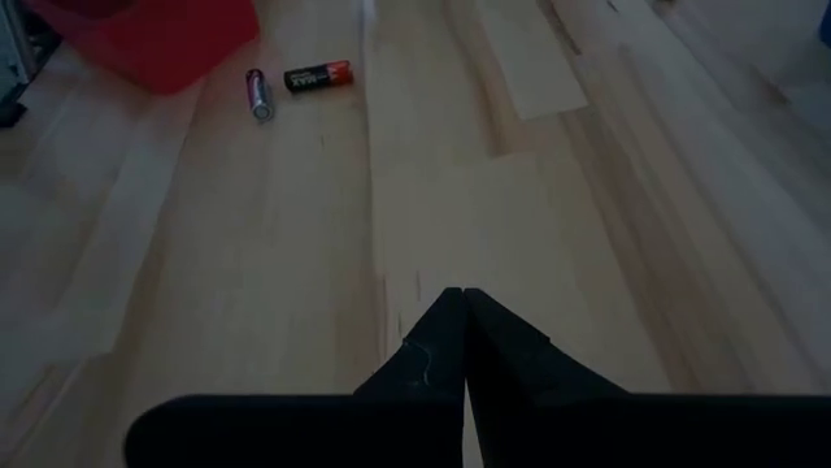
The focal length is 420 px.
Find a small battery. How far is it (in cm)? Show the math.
Location: (327, 76)
Endpoints: (284, 82), (351, 71)
Apparent size = √((351 - 284)² + (82 - 71)²) = 68 px
True size ≈ 4.9 cm
Distance from the camera = focal length × true size / apparent size = 420 × 4.9 / 68 = 30.3 cm
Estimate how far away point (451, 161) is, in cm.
24.4
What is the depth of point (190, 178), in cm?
28.0
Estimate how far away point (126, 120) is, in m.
0.339
